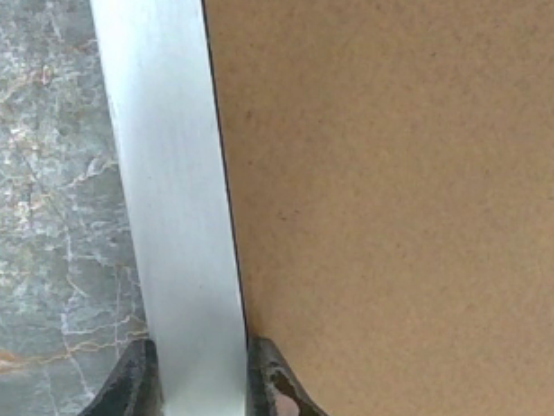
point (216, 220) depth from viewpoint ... 0.155 meters.
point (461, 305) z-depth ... 0.161 meters.
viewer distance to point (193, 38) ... 0.145 meters.
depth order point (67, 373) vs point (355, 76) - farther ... Point (67, 373).
